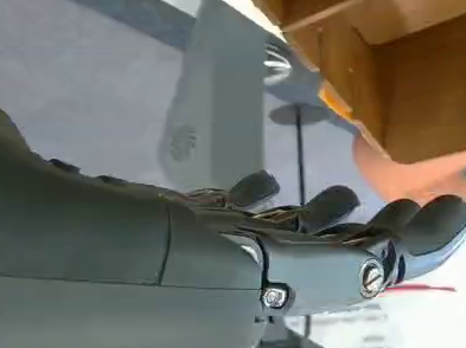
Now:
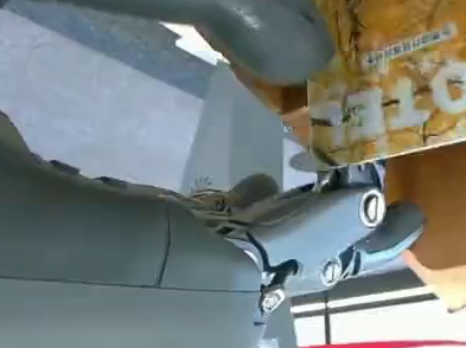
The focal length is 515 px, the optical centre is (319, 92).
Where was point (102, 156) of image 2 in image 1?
[80, 110]
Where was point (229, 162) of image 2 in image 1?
[211, 117]
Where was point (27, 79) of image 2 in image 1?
[5, 30]
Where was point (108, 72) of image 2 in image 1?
[87, 24]
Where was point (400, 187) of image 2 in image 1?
[377, 101]
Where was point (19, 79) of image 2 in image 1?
out of view
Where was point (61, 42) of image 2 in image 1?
out of view
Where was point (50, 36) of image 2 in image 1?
out of view
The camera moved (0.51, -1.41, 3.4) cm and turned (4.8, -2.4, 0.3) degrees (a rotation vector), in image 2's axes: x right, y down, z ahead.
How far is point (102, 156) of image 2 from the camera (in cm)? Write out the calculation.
In image 1: (80, 110)
Lens distortion: small
Without the rotation = (80, 110) rotated by (-4.8, 2.4, -0.3) degrees = (105, 154)
Disparity in x = 105 − 102 = 3 px, too small to triangulate
Estimated depth ≈ 241.9 cm
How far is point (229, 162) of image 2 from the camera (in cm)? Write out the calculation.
In image 1: (211, 117)
Lens distortion: small
Without the rotation = (211, 117) rotated by (-4.8, 2.4, -0.3) degrees = (233, 161)
Disparity in x = 233 − 229 = 4 px, too small to triangulate
Estimated depth ≈ 126.3 cm
